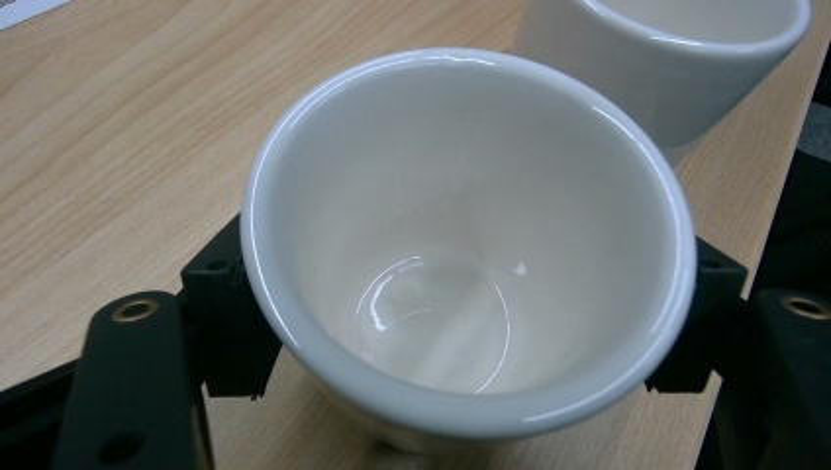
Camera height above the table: 12.0 cm.
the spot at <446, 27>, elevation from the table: 0.0 cm.
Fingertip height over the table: 3.0 cm.
